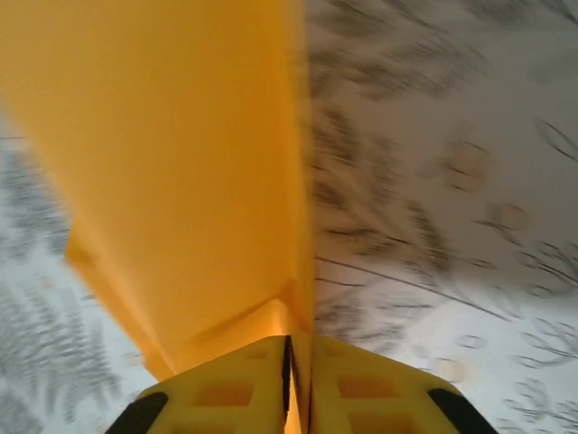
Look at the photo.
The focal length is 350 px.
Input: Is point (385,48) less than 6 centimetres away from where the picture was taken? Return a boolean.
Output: False
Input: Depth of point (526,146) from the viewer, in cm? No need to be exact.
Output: About 9 centimetres
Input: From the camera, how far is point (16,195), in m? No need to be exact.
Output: About 0.21 metres
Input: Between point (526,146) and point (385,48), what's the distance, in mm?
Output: About 48 millimetres
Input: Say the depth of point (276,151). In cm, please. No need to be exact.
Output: About 13 centimetres
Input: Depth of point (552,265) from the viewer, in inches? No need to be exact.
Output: About 4 inches
